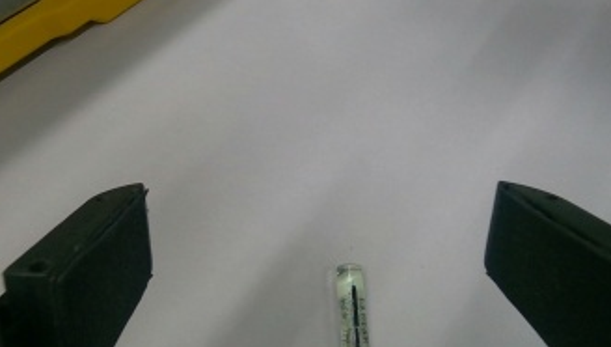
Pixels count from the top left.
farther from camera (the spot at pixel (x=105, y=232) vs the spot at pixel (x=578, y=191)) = The spot at pixel (x=578, y=191)
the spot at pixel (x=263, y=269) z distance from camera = 161 mm
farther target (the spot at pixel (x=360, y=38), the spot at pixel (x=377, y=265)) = The spot at pixel (x=360, y=38)
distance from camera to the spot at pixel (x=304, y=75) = 217 mm
